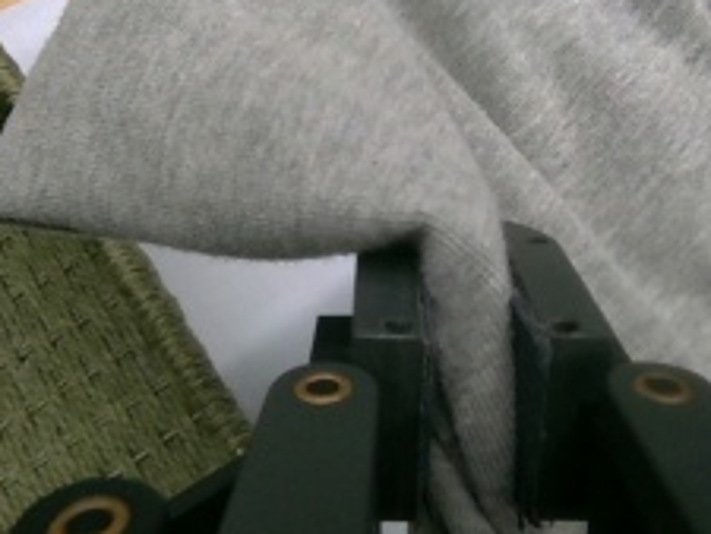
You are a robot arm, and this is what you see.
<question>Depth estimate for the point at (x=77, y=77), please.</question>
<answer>3.3 inches</answer>
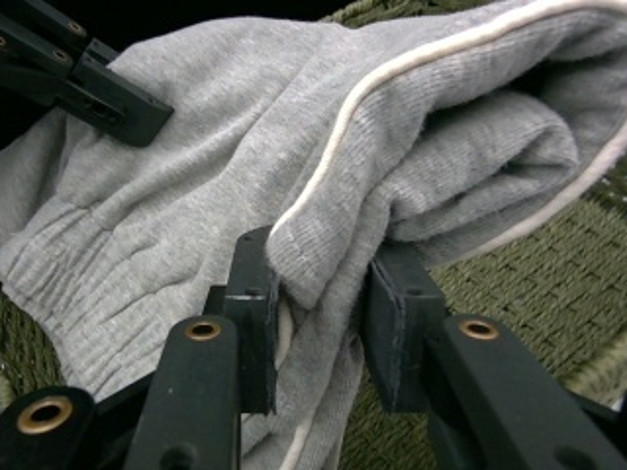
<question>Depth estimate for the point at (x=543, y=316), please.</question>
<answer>9.9 inches</answer>
